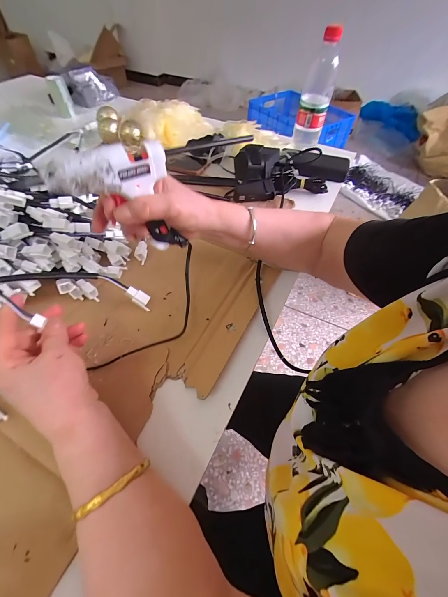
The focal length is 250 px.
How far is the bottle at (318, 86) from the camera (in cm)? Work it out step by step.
Opposite edges: (336, 24), (302, 148)
Real size: about 28.2 cm
Size in pixels = sqrt((336 - 302)^2 + (148 - 24)^2) = 129 px
Distance = focal length * real size / size in pixels = 250 * 28.2 / 129 = 54.7 cm
